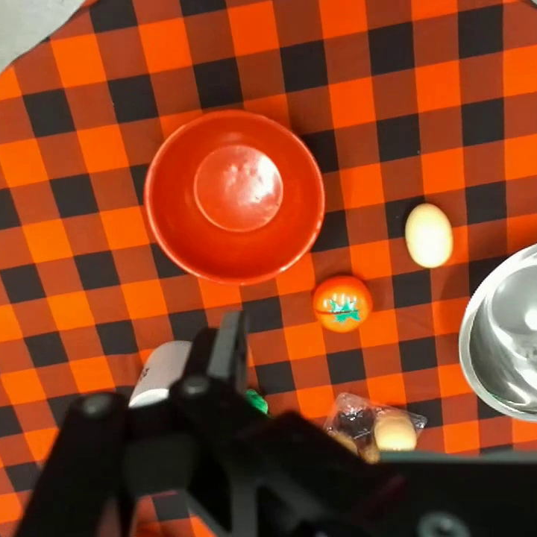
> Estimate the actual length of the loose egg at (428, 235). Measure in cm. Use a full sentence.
At its longest, the loose egg at (428, 235) measures roughly 6.4 centimetres.
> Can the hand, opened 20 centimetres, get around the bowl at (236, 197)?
Yes
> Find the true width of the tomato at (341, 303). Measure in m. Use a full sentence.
The true width of the tomato at (341, 303) is 0.059 metres.
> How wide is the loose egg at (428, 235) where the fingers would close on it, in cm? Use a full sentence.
The loose egg at (428, 235) is approximately 4.4 centimetres in width.
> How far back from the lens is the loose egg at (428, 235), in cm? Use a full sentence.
Along the camera's viewing axis, the loose egg at (428, 235) is 51.9 centimetres out.
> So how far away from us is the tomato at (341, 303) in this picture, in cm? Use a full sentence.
The tomato at (341, 303) sits 54.8 centimetres from the camera.
